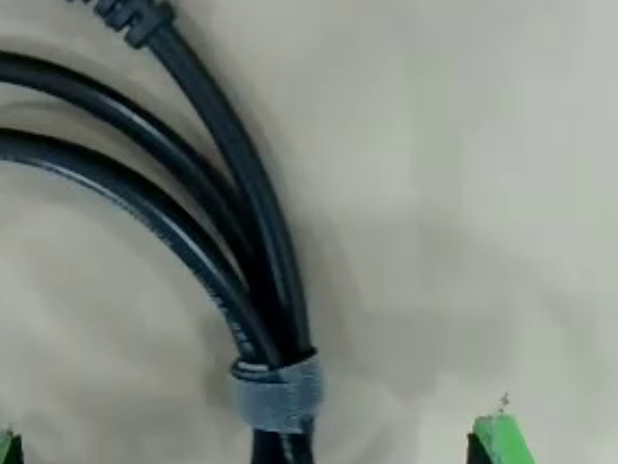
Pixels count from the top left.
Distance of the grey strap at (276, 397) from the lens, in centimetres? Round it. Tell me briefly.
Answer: The grey strap at (276, 397) appears at a camera distance of 15 cm.
